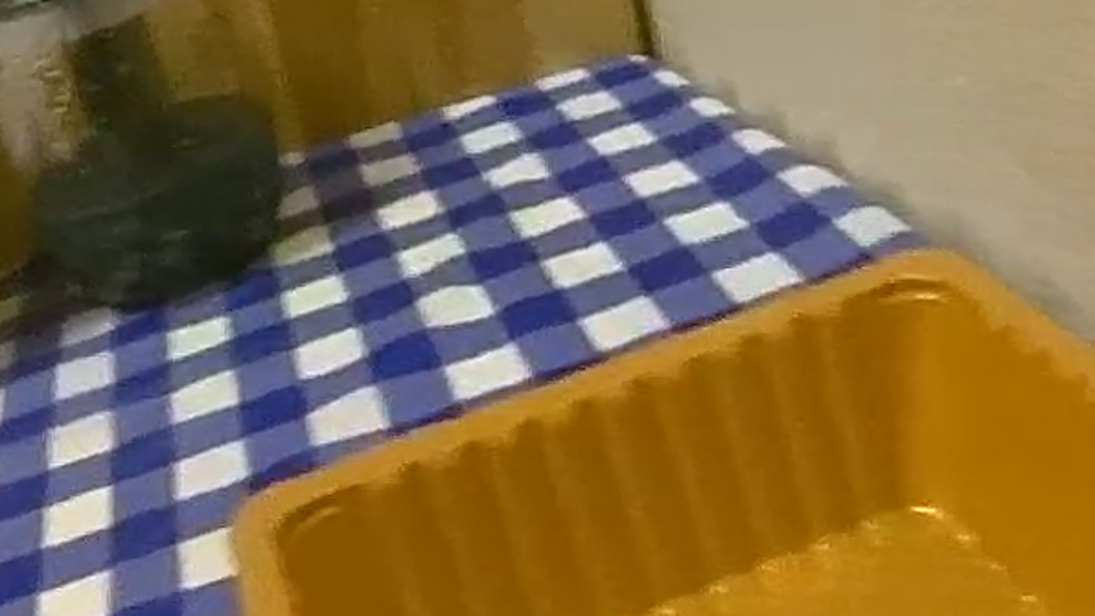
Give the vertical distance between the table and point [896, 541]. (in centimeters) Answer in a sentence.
Its height is 0.0 centimetres.
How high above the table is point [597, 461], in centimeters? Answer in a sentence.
Its height is 4.8 centimetres.
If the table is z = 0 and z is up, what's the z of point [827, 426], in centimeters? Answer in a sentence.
It's 3.4 centimetres up.
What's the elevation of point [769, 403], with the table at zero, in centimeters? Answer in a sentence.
It's 4.5 centimetres up.
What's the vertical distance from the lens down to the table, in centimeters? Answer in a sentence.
The camera is at 25.7 centimetres.
